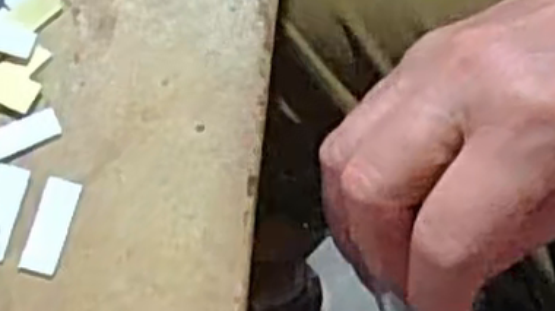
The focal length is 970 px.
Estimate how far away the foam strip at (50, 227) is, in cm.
29.5
